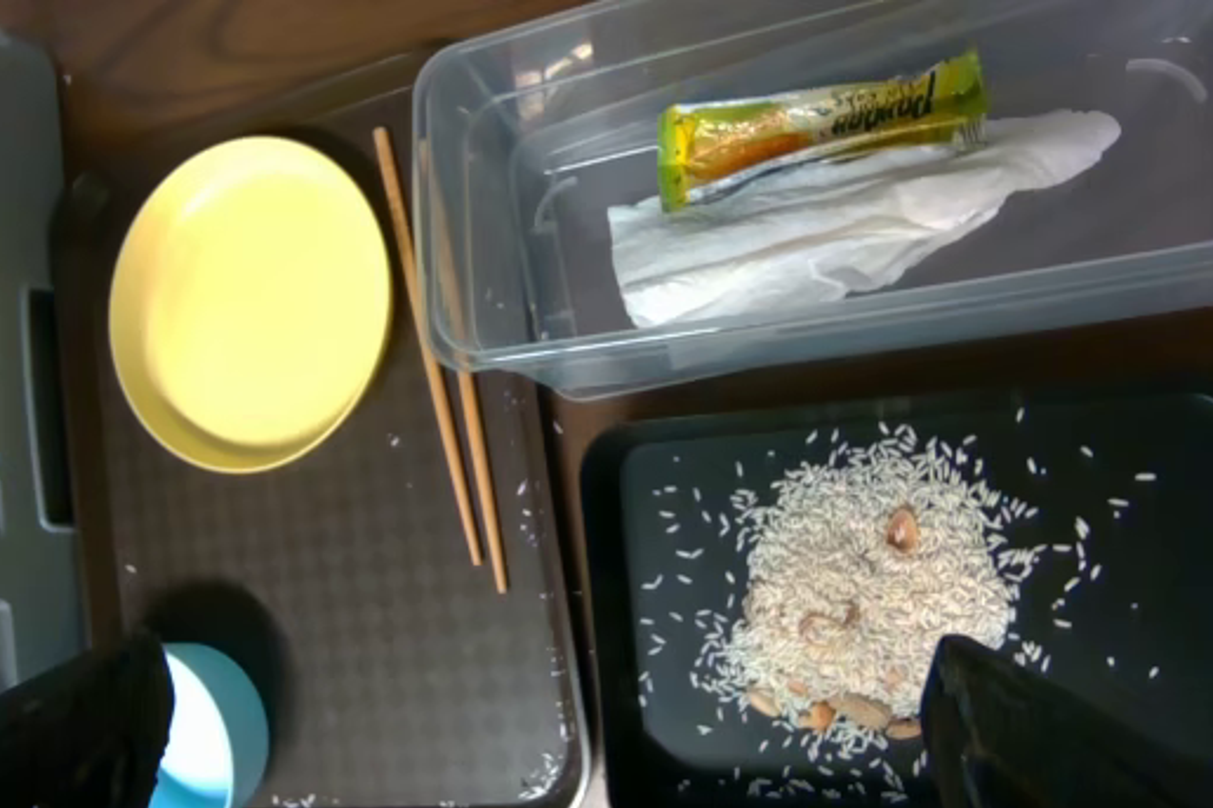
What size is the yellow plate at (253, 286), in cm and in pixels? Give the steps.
Actual span ≈ 18.5 cm
Edge pixels: (197, 463), (302, 148)
Apparent span = √((302 − 197)² + (463 − 148)²) = 332 px
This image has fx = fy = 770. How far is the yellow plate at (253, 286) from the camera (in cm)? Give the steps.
Depth = focal length × actual span ÷ apparent span = 770 × 18.5 ÷ 332 = 42.9 cm
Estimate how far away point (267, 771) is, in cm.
42.6
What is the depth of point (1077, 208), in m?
0.31
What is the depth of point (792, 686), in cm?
34.1
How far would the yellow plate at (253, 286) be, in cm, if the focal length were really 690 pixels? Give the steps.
Depth = focal length × actual span ÷ apparent span = 690 × 18.5 ÷ 332 = 38.4 cm
